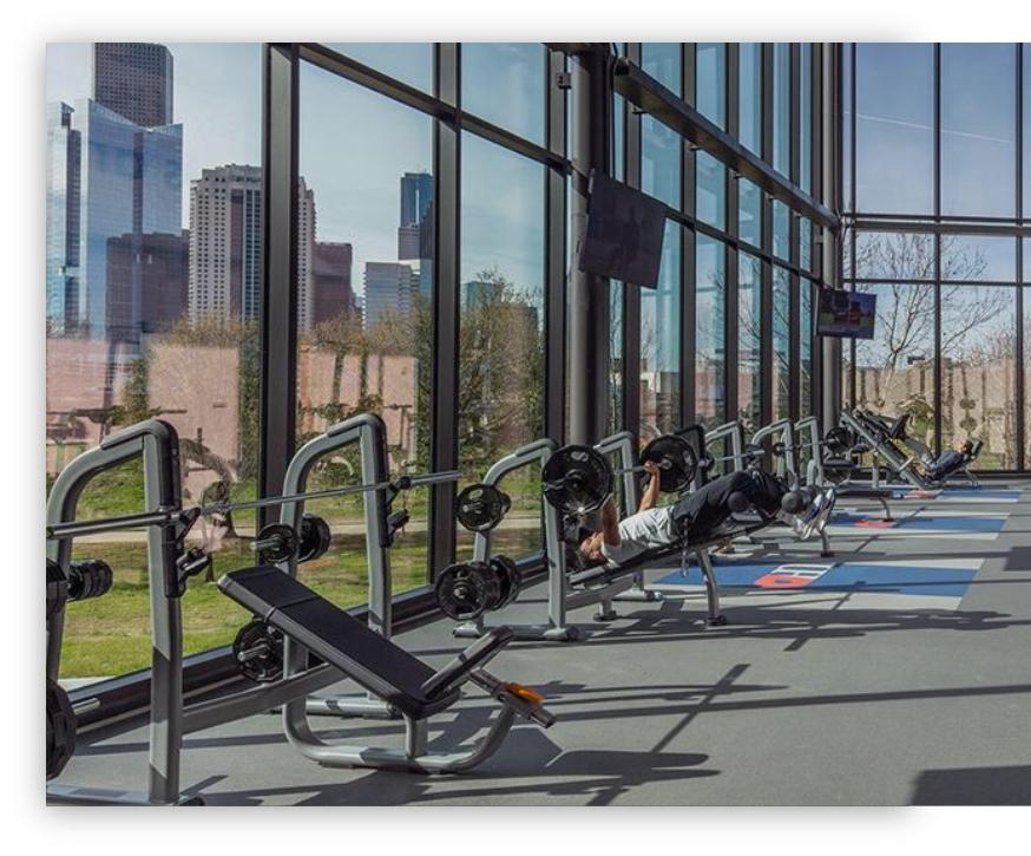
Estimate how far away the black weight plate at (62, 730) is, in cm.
227.0
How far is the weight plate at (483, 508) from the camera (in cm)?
402.7
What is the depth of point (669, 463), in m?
4.922
